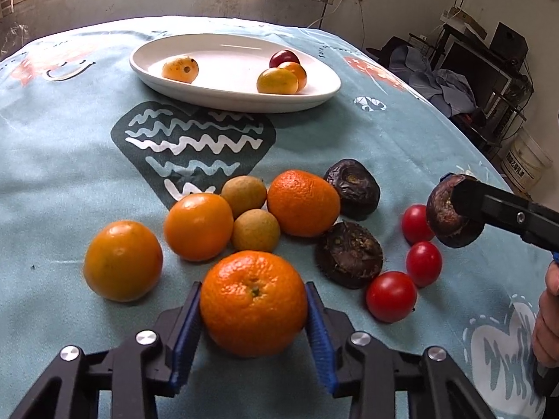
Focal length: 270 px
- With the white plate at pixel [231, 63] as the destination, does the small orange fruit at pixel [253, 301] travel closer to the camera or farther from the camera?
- Farther
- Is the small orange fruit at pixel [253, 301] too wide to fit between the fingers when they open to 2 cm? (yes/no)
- Yes
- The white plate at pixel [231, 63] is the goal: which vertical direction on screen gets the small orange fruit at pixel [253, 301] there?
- Up
